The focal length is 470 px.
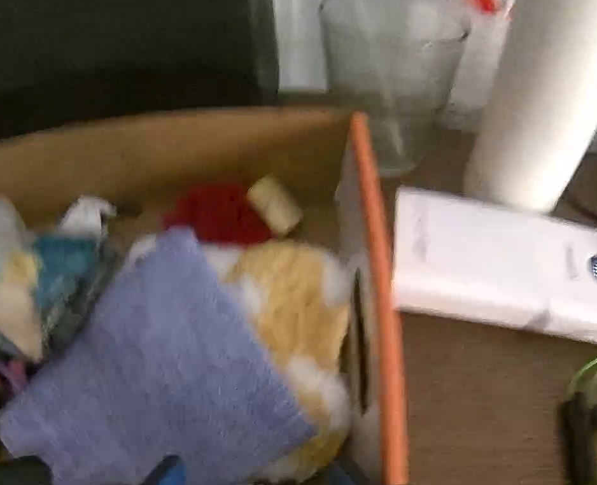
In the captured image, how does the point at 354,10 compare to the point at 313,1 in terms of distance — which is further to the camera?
the point at 313,1

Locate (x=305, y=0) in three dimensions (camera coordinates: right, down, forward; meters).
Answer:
(0.008, -0.185, 0.325)

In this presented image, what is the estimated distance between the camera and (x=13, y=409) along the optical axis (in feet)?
0.630

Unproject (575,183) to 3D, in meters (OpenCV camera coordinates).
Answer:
(0.209, -0.056, 0.316)

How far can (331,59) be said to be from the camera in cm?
27.5

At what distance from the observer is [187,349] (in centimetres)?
17.1

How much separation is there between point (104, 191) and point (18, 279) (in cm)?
9.9

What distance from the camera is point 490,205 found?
0.267 m

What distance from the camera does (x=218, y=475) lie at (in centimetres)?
16.0

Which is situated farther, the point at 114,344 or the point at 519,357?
the point at 519,357

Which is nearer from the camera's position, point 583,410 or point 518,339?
point 583,410

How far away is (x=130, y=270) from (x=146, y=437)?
2.84 inches

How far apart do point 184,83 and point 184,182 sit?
0.060 meters

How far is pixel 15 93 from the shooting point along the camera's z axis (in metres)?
0.265

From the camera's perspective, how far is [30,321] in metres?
0.187

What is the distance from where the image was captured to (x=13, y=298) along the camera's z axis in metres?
0.187

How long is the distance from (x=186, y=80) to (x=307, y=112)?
7.6cm
